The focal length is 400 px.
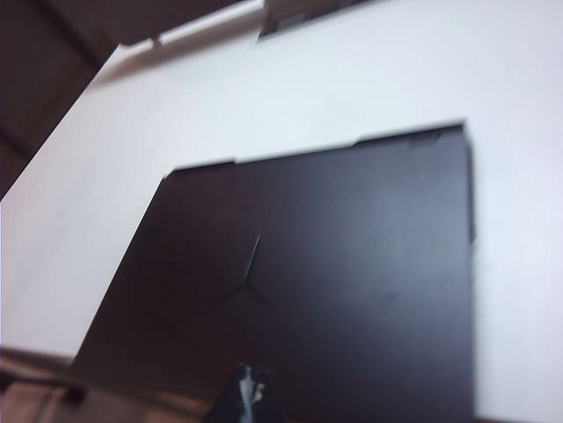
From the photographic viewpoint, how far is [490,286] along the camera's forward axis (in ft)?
0.923

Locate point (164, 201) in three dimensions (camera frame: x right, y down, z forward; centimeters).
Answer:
(-15.0, -1.1, 49.4)

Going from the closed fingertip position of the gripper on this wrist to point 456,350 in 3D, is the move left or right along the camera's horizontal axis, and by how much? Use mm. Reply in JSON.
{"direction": "right", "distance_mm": 114}

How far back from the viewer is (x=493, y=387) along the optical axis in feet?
0.801

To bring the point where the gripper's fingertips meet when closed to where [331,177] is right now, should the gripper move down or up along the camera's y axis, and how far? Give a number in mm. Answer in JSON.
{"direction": "up", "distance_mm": 69}

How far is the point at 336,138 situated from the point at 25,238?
531mm

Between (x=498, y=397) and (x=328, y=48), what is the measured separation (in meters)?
0.493

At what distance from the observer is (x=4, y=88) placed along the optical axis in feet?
7.791

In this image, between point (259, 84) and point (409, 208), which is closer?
point (409, 208)

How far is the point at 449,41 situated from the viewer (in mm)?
471

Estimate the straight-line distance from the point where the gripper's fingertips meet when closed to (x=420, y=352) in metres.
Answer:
0.194

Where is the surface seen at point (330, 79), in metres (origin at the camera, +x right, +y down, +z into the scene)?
(0.058, -0.173, 0.532)

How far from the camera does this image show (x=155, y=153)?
24.61 inches

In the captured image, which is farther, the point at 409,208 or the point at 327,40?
the point at 327,40

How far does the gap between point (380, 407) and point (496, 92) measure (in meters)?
0.313

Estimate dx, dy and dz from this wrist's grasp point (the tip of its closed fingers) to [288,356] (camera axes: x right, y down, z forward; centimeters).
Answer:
(1.0, 7.1, 20.2)

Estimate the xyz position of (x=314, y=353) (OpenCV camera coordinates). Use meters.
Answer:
(0.020, 0.103, 0.289)

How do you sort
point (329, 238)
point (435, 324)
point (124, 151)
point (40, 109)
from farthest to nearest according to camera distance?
point (40, 109), point (124, 151), point (329, 238), point (435, 324)

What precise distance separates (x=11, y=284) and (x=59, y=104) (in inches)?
96.75

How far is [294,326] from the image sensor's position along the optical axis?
0.310 metres

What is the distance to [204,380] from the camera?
12.51 inches

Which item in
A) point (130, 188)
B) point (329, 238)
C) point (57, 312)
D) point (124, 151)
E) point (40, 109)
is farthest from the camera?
point (40, 109)

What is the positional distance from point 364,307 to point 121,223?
0.384 meters

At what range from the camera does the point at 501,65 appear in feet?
1.345

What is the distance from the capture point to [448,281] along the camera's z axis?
0.277 metres

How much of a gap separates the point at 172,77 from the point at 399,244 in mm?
629
